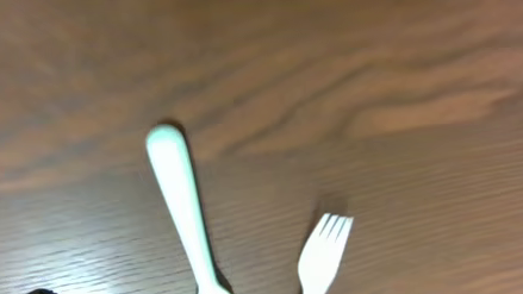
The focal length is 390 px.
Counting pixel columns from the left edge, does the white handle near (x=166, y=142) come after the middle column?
no
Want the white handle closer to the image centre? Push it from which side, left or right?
left
